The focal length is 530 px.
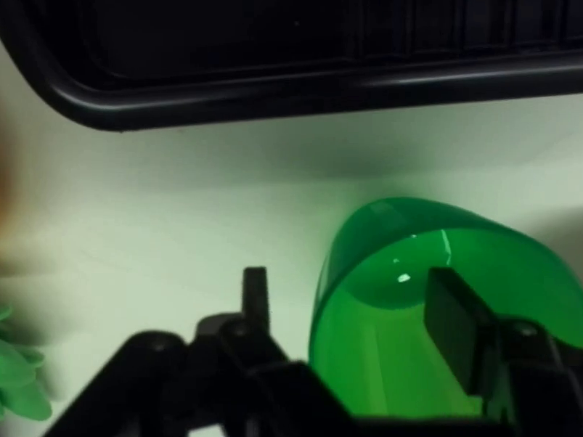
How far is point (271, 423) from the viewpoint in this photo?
92 mm

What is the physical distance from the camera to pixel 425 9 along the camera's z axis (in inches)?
7.79

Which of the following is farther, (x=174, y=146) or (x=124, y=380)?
(x=174, y=146)

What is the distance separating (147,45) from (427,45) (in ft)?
0.341

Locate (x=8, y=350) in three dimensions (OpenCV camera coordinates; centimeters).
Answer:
(-11.7, 5.4, 20.9)

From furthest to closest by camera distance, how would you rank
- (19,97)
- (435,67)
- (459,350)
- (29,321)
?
(29,321) > (19,97) > (435,67) > (459,350)

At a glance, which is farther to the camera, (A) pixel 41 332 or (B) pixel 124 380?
(A) pixel 41 332

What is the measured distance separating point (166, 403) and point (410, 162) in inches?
5.57

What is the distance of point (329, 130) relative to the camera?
209mm

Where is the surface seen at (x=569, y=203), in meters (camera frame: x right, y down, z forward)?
(0.109, -0.006, 0.220)

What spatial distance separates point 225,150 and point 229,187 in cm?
1.5

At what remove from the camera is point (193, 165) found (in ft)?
0.698

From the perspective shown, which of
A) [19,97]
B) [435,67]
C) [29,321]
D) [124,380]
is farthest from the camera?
[29,321]

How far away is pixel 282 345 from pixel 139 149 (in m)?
0.106

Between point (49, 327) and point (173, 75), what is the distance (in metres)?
0.128

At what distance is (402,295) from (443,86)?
85 millimetres

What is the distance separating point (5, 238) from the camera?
0.728ft

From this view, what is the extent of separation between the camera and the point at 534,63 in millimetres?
182

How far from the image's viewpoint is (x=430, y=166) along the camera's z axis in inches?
8.43

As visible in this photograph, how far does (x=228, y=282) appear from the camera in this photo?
0.229 metres

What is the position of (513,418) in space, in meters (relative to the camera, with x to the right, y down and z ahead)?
(0.037, 0.033, 0.091)

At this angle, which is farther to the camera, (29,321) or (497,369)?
(29,321)

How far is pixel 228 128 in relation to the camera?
208 millimetres
